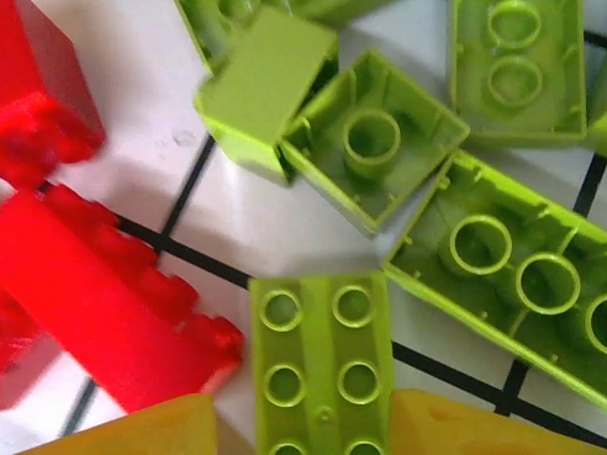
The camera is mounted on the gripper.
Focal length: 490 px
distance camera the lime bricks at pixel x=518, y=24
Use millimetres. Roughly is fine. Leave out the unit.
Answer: 128
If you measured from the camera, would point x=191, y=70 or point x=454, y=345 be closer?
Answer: point x=454, y=345
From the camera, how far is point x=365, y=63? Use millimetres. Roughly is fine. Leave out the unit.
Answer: 117
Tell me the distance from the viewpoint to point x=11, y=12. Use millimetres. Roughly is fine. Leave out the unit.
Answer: 119
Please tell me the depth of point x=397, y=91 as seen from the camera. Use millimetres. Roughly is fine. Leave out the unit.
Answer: 117
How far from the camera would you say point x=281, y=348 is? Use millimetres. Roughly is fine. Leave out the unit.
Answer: 107
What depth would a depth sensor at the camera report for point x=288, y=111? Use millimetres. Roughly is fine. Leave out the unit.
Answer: 107
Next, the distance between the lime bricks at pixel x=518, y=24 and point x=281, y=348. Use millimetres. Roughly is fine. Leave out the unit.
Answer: 102
